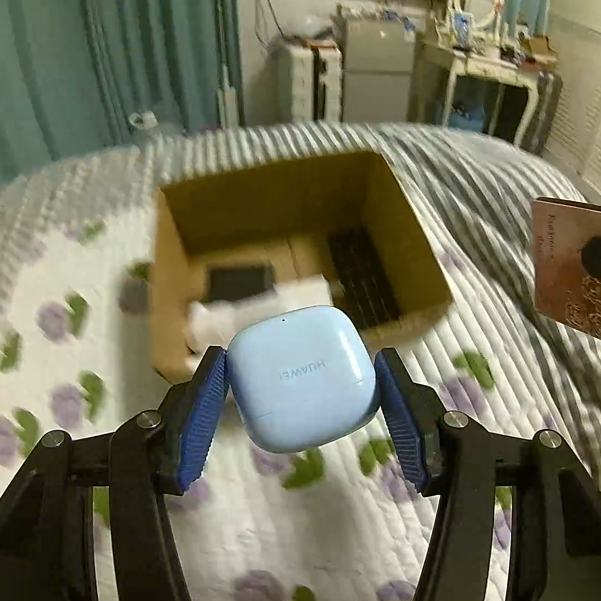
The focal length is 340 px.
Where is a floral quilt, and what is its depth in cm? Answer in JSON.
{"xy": [39, 333], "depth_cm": 27.3}
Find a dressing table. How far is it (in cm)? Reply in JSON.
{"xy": [479, 58], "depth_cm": 143.2}
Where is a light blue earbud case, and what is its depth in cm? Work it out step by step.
Position in the image: (306, 379)
Edge pixels: (236, 403), (369, 355)
Apparent span = √((369 − 236)² + (403 − 355)²) = 141 px
Actual span ≈ 4.6 cm
Distance from the camera = focal length × actual span ÷ apparent span = 340 × 4.6 ÷ 141 = 11.1 cm
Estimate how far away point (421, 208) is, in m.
0.41
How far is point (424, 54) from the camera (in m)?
1.69
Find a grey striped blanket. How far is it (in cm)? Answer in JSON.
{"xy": [561, 388], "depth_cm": 24.2}
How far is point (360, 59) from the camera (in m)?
1.48
